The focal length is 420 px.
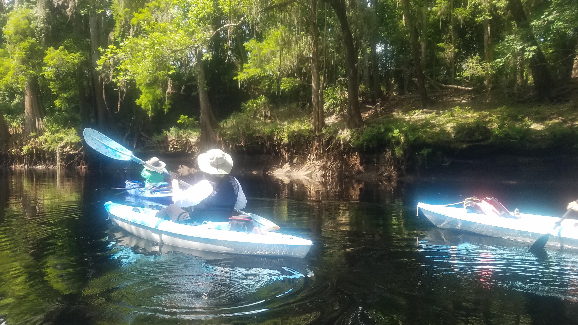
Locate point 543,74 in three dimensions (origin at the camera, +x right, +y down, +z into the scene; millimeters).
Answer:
(8902, -3072, 14532)

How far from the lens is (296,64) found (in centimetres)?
1823

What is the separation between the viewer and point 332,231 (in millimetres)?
7063

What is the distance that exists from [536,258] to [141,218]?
572 cm

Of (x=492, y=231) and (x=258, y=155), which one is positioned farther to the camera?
(x=258, y=155)

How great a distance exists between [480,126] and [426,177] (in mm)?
2617

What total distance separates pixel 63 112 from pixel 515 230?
25.9 metres

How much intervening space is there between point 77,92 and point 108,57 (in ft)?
31.2

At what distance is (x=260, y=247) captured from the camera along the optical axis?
5342 mm

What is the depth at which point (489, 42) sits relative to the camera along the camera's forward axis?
16.4m

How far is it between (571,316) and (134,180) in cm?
1441

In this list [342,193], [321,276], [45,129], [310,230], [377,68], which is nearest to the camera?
[321,276]

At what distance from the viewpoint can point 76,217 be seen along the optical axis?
28.0ft

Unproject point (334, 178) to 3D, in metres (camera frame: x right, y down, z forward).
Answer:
(1.83, 0.65, 16.81)

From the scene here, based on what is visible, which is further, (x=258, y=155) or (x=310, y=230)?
(x=258, y=155)

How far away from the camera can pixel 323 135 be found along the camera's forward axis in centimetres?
1761

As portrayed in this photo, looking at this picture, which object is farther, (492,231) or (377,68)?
(377,68)

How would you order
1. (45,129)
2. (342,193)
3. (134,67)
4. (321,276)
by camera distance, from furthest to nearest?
(45,129), (134,67), (342,193), (321,276)

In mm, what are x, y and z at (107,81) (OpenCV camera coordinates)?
(-8489, -3800, 19753)

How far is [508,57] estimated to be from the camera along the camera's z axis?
12.4 metres

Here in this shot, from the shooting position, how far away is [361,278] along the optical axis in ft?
15.5

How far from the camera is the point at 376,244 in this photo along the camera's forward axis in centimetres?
617

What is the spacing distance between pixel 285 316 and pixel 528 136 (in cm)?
1281
